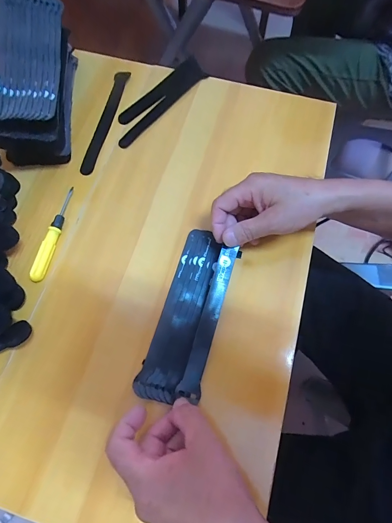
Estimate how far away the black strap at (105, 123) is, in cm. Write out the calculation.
Edge pixels: (123, 71), (83, 175)
Physical size parallel to the image plane ~ 16.6 cm
Size in pixels = sqrt((123 - 83)**2 + (175 - 71)**2) = 111 px
Focal length ~ 290 px
Depth = focal length * physical size / size in pixels = 290 * 16.6 / 111 = 43.4 cm
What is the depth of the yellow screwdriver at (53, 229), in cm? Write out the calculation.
Edge pixels: (72, 187), (34, 282)
Physical size parallel to the image plane ~ 13.0 cm
Size in pixels = sqrt((72 - 34)**2 + (282 - 187)**2) = 102 px
Depth = focal length * physical size / size in pixels = 290 * 13.0 / 102 = 37.0 cm
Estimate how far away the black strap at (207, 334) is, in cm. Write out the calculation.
Edge pixels: (226, 247), (187, 400)
Physical size parallel to the image plane ~ 17.9 cm
Size in pixels = sqrt((226 - 187)**2 + (400 - 247)**2) = 158 px
Depth = focal length * physical size / size in pixels = 290 * 17.9 / 158 = 32.9 cm
